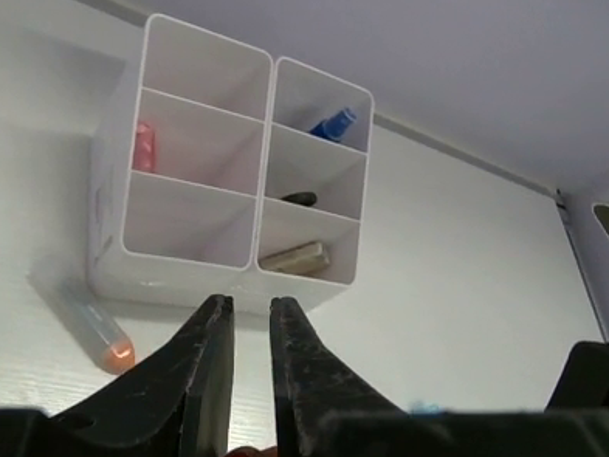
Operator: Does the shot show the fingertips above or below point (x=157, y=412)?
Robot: Above
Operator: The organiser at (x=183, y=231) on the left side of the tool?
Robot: Yes
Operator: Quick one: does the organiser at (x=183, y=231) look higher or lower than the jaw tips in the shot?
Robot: Higher
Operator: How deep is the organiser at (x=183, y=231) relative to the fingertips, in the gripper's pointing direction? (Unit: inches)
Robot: 8.1
